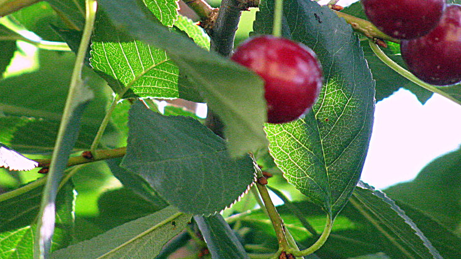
the narrow leaf at (335,108) width (real): 28 mm
distance from camera to the narrow leaf at (335,108): 257 mm
